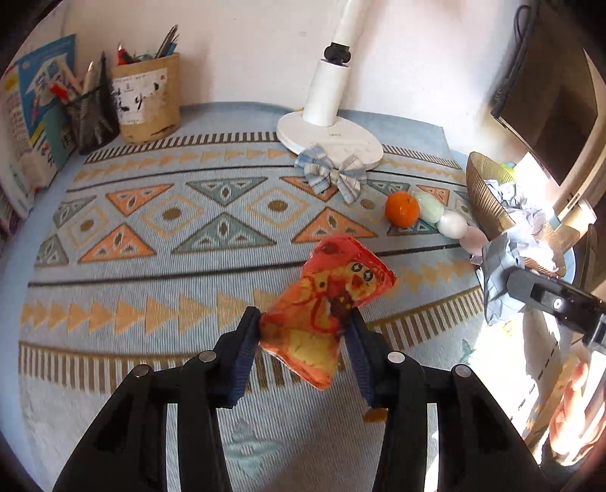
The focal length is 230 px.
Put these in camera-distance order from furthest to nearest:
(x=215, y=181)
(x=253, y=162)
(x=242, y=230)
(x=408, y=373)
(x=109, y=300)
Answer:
(x=253, y=162) > (x=215, y=181) > (x=242, y=230) > (x=109, y=300) > (x=408, y=373)

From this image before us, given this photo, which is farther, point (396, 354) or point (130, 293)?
point (130, 293)

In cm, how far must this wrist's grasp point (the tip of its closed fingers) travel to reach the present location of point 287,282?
4.3

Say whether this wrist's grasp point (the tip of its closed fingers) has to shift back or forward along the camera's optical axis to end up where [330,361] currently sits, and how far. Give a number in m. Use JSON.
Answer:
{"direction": "back", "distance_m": 0.028}

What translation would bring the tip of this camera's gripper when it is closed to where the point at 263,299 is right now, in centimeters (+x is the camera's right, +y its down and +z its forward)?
(-2.5, -0.2, 2.8)

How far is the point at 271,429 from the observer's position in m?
0.110

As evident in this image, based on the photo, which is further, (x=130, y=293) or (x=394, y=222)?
(x=394, y=222)

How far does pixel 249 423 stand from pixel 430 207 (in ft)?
0.825

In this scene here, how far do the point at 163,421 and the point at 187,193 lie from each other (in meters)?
0.198

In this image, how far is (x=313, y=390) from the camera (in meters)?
0.129

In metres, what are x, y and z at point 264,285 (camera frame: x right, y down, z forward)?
(-0.026, 0.023, 0.165)

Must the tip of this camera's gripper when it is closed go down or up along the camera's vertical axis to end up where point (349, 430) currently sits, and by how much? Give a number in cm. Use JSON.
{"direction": "down", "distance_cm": 8.0}

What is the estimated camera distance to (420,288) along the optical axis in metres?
0.191

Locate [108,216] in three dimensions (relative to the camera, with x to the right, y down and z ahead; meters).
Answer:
(-0.186, -0.035, 0.167)

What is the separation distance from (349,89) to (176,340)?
43.0 centimetres

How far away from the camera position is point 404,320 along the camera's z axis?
0.170m

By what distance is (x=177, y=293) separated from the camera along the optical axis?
0.146m

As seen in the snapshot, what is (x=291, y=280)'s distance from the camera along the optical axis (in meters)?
0.172

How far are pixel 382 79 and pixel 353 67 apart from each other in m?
0.064

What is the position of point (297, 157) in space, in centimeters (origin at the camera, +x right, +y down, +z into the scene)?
(-0.3, -10.6, 24.6)

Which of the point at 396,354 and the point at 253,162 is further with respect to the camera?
the point at 253,162

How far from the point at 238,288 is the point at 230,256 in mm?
28

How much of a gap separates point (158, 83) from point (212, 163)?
0.136 metres

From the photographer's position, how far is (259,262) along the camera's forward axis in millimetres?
175

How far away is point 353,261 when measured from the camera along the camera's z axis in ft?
0.397

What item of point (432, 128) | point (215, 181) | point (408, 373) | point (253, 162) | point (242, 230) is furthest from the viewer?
point (432, 128)

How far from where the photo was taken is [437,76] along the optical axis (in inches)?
11.87
